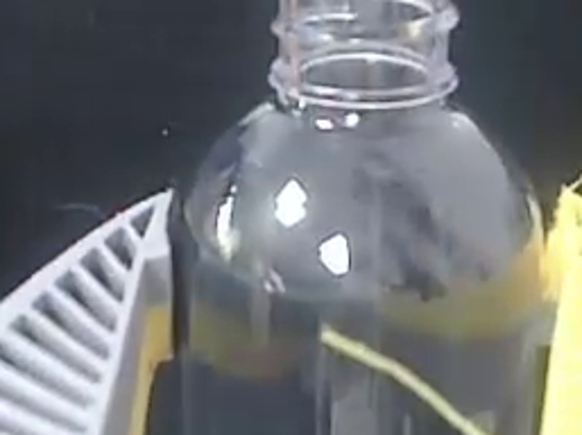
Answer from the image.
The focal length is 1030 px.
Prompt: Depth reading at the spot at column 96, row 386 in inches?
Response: around 4 in

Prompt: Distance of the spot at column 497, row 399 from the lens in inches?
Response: around 5 in

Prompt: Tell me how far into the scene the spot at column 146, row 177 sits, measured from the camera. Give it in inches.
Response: around 12 in

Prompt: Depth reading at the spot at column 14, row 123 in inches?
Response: around 12 in

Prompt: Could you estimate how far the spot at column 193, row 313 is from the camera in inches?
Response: around 5 in

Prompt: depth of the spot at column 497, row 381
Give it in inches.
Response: around 5 in

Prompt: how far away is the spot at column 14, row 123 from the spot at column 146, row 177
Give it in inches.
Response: around 2 in

